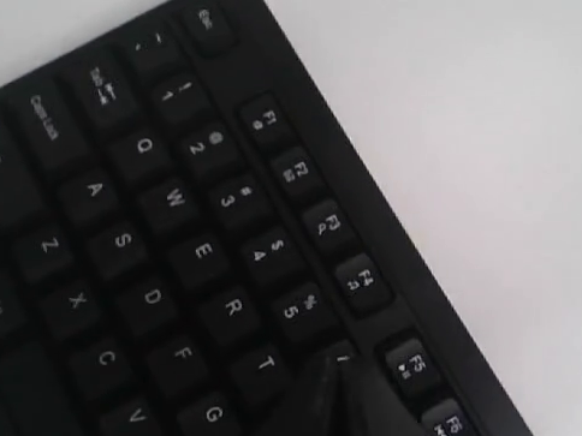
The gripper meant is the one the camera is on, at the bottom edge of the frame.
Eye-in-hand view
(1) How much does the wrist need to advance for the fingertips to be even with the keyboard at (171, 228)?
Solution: approx. 2.6 inches
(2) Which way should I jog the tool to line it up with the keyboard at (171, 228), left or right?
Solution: left
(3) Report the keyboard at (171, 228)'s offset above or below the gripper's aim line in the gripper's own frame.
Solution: 0.9 inches up
